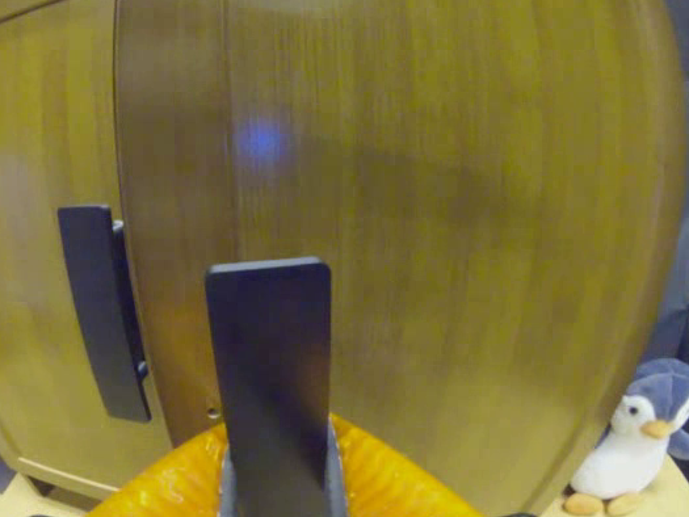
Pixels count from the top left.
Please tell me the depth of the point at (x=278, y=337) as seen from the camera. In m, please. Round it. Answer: 0.11
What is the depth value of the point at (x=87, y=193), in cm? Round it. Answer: 20
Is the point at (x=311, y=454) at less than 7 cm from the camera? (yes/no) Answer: no
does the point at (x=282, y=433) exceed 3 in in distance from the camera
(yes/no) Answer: yes
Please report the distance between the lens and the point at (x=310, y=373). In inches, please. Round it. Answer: 5
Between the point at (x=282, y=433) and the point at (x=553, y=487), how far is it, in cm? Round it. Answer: 29
